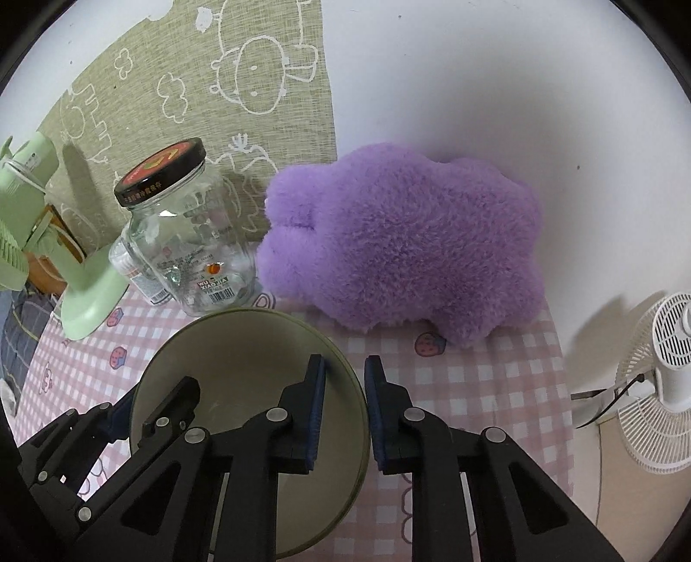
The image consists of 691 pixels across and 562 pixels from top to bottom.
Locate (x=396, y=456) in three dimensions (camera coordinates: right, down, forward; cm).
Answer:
(1.5, 4.6, 6.6)

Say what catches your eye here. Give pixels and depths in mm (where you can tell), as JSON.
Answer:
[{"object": "white floor fan", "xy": [661, 381]}, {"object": "olive-green bowl", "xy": [242, 368], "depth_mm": 147}, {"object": "purple plush", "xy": [402, 242], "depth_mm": 149}]

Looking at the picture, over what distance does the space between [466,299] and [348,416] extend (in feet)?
0.340

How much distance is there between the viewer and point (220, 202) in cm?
16.6

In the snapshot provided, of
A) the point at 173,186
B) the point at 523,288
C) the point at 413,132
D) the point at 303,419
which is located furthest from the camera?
the point at 413,132

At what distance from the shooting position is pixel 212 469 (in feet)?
0.200

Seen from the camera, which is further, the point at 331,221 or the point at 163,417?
the point at 331,221

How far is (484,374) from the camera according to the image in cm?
17.0

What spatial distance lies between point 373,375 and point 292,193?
147 millimetres

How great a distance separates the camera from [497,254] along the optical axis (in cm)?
14.3

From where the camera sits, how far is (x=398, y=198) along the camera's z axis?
5.78 inches

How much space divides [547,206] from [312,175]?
22.3 cm

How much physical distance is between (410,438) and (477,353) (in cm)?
13.5

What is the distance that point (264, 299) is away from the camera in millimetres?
228

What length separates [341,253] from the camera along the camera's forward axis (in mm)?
168

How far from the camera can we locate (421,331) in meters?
0.197

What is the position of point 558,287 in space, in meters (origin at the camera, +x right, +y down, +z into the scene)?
(0.289, -0.012, 0.272)

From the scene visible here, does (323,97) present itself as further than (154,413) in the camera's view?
Yes
